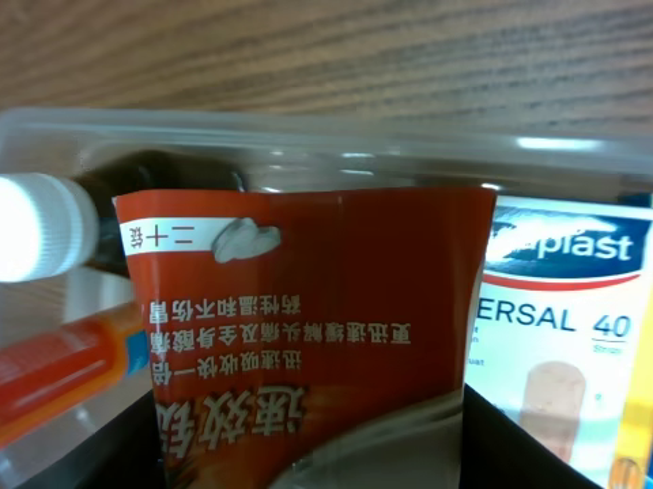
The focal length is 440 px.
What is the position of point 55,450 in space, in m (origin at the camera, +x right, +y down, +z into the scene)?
(-0.171, 0.130, 0.270)

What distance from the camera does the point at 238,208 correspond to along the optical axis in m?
0.07

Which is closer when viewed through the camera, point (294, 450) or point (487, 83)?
point (294, 450)

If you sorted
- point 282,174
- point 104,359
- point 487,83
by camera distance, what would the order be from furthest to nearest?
point 282,174 > point 487,83 > point 104,359

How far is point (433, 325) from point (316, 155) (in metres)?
0.15

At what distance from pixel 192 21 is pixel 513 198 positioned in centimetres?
17.2

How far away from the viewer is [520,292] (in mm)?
150

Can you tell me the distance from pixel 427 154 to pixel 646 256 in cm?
8.9

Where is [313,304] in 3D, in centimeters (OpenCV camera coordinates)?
(-0.2, 0.9, 6.9)

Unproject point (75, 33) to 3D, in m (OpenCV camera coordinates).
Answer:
(-0.135, -0.114, 0.230)

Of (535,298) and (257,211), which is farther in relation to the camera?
(535,298)

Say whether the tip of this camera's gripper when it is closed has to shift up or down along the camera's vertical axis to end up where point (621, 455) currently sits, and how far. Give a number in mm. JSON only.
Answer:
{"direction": "down", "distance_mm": 38}

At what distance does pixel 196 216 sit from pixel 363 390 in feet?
0.12

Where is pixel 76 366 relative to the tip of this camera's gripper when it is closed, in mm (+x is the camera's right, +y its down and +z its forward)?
(-75, 4, 41)

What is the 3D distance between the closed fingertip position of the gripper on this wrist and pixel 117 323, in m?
0.10

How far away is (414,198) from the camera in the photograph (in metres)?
0.07

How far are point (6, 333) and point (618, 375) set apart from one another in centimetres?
32.2

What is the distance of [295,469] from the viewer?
0.232 feet

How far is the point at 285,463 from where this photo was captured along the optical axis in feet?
0.23

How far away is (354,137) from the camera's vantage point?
0.20 metres

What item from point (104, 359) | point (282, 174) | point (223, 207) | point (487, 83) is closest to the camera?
point (223, 207)

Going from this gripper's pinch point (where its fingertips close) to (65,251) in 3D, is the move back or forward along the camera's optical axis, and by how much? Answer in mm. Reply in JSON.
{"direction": "forward", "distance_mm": 25}

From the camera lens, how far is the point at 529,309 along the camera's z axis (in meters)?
0.15

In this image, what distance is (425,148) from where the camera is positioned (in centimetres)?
19.5

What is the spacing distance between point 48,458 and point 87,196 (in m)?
0.24

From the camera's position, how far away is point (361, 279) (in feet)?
0.23
